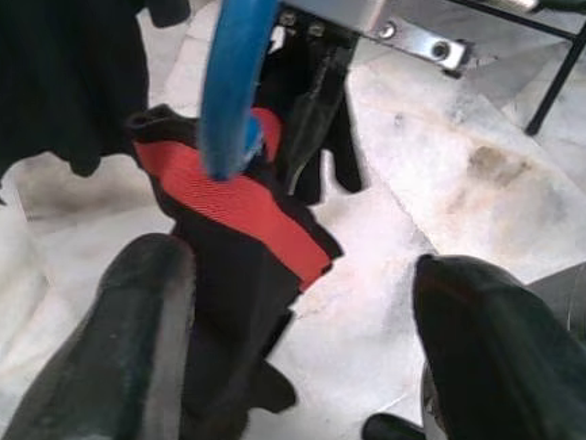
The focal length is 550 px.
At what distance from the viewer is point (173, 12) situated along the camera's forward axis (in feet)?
2.227

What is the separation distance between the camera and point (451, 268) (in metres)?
0.094

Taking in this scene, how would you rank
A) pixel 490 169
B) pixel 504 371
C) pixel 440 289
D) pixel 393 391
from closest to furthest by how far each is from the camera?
pixel 504 371 → pixel 440 289 → pixel 393 391 → pixel 490 169

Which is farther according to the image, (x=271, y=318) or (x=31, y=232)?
(x=31, y=232)

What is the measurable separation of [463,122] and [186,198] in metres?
1.062

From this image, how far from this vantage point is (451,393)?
8.6 cm

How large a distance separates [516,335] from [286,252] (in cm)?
12.8

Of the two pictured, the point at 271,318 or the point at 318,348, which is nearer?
the point at 271,318

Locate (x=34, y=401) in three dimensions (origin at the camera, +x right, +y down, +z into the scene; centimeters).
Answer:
(-2.9, 2.0, 6.0)

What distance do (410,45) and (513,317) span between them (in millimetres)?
131

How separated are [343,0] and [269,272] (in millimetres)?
92

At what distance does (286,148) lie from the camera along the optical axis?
0.216 metres

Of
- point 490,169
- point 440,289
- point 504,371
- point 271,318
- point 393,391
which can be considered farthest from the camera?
point 490,169

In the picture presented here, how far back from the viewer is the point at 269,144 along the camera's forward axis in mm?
209

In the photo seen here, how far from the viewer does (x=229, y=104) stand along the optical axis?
9.0 centimetres

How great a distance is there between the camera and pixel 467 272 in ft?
0.295

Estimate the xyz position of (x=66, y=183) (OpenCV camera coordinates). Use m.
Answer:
(-0.440, -0.070, 1.043)

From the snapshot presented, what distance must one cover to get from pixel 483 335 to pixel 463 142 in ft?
3.621

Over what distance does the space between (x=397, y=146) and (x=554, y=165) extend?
300mm

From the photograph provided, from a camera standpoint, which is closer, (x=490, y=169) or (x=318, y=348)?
(x=318, y=348)

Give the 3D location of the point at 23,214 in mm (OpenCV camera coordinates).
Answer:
(-508, -10, 1006)

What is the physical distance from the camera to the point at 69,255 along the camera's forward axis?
96.7 cm

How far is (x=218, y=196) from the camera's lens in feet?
0.570
